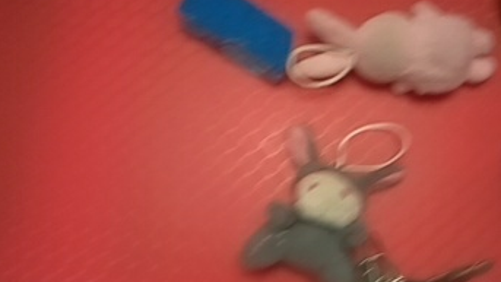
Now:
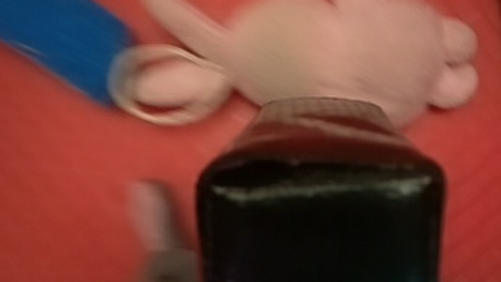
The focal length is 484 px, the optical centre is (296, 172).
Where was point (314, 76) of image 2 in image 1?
[406, 57]
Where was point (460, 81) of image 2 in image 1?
[482, 66]
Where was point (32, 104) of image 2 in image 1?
[231, 79]
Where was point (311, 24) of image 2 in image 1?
[404, 28]
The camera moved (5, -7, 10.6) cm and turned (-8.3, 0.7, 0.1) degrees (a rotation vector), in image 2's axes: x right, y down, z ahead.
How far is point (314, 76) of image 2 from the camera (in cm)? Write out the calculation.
In image 1: (406, 57)
Lens distortion: small
Corrected for the turn = (406, 57) rotated by (8.3, -0.7, -0.1) degrees = (405, -20)
Parallax in y = -20 - 76 = -96 px
Pixels from centre = -20 - 172 = -192 px
Depth = (focal length × move down - pixels from centre × move ahead) / parallax = (484 × (-7) - (-192) × 10.6) / (-96) = (-3388 - (-2035.2)) / (-96) = -1352.8 / (-96) = 14.1 cm
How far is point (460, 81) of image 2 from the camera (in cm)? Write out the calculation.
In image 1: (482, 66)
Lens distortion: small
Corrected for the turn = (482, 66) rotated by (8.3, -0.7, -0.1) degrees = (483, -10)
Parallax in y = -10 - 81 = -91 px
Pixels from centre = -10 - 172 = -182 px
Depth = (focal length × move down - pixels from centre × move ahead) / parallax = (484 × (-7) - (-182) × 10.6) / (-91) = (-3388 - (-1929.2)) / (-91) = -1458.8 / (-91) = 16.0 cm
